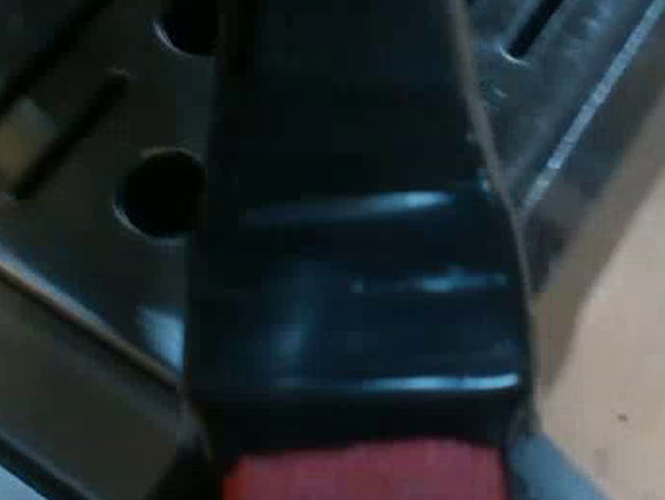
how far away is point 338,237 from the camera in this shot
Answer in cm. 8.7
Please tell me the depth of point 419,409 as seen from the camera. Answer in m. 0.083
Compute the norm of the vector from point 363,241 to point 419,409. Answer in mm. 13
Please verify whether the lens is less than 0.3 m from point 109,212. yes
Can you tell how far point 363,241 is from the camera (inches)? 3.4
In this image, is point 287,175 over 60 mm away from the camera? yes
